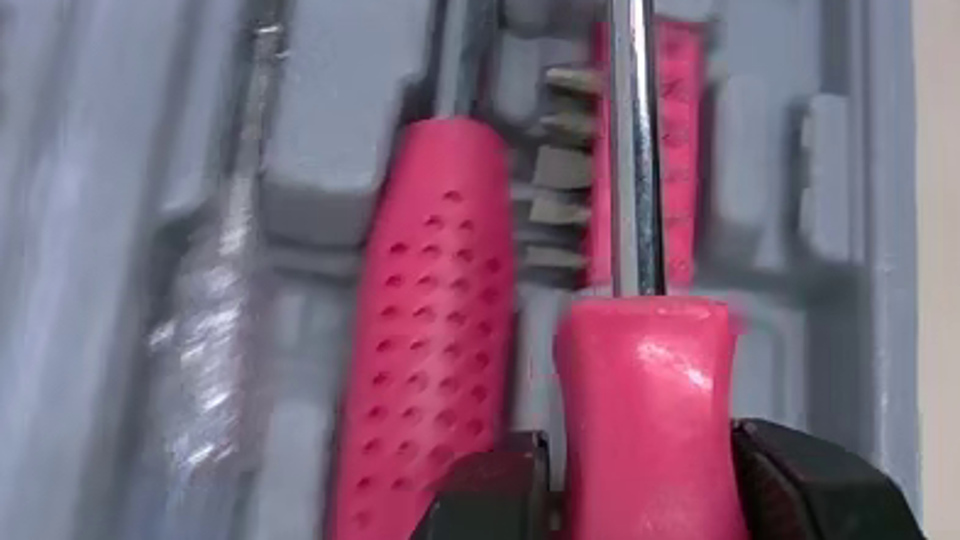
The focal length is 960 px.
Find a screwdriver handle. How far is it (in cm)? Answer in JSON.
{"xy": [433, 306], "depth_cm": 12.2}
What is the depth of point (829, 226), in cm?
13.9
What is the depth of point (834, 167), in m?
0.142
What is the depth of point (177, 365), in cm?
11.7
